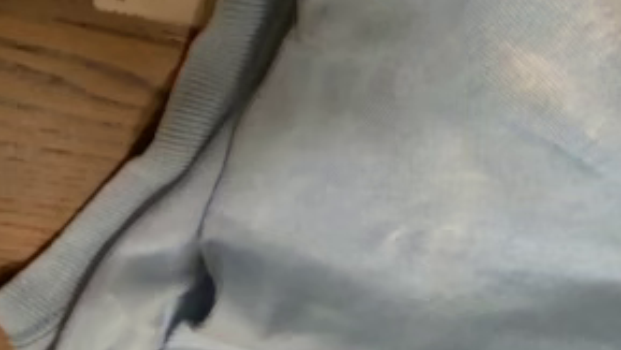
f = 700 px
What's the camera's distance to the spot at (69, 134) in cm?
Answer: 16.1 cm
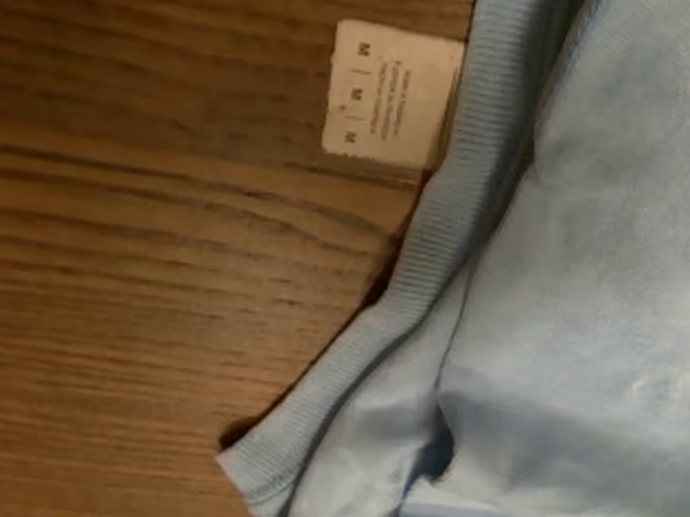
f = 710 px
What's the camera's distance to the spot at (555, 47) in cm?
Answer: 13.5 cm
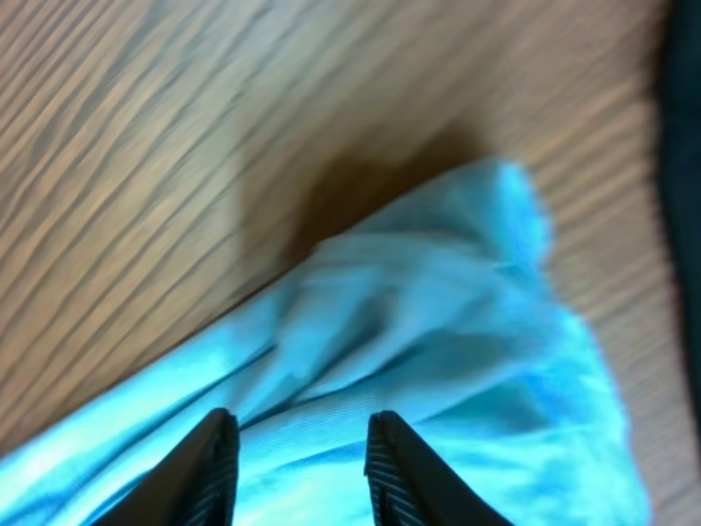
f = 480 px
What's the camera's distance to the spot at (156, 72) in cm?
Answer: 15.6 cm
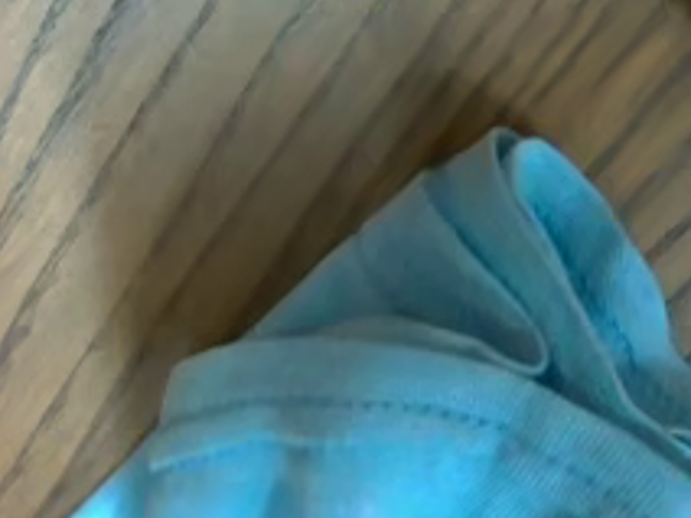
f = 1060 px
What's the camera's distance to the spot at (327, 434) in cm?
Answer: 15.8 cm
